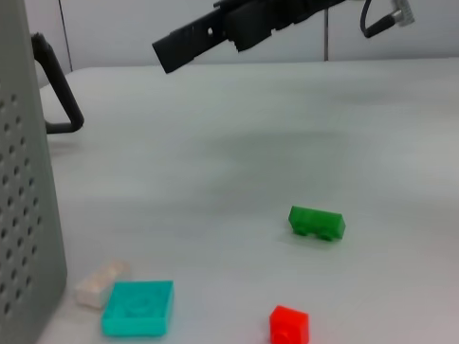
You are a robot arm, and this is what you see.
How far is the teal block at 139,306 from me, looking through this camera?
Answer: Roughly 29.2 centimeters.
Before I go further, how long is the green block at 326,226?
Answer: Best guess, 3.4 centimeters.
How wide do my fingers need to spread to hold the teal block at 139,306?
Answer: Looks like 3.3 centimeters.
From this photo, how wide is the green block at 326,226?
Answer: It measures about 1.5 centimeters.
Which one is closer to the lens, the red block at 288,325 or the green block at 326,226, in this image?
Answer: The red block is in front.
